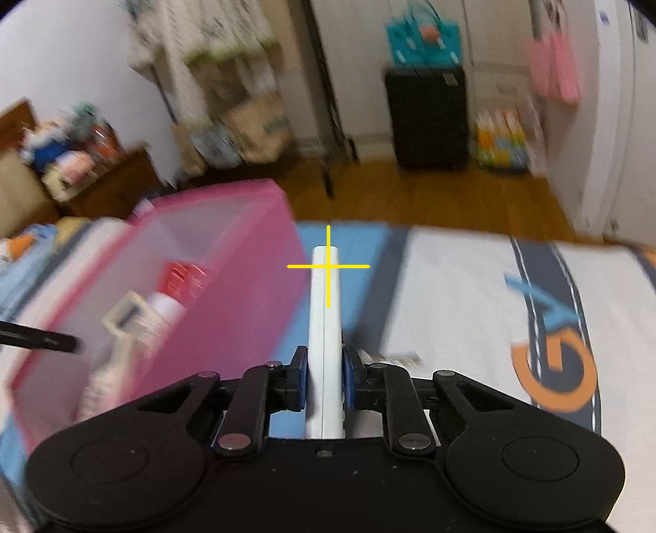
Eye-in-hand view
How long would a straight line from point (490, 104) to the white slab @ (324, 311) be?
Approximately 1601 mm.

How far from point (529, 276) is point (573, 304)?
Approximately 57 mm.

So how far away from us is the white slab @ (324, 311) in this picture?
Approximately 142 mm.

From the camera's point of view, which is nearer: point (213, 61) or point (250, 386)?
Point (250, 386).

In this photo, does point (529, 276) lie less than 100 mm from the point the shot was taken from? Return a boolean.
False

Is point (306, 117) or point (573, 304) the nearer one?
Point (573, 304).

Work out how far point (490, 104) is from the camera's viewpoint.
Approximately 1162 mm.

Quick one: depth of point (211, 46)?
Approximately 935 mm.

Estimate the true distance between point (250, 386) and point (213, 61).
Approximately 1454 mm.

